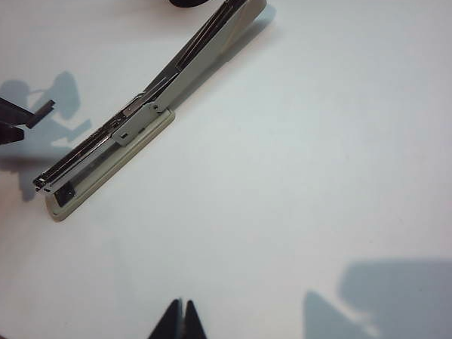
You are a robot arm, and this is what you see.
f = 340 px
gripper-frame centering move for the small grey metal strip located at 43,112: left 0.174 meters and down 0.050 meters
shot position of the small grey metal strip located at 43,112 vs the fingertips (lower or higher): higher
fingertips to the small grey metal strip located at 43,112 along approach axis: 0.272 meters
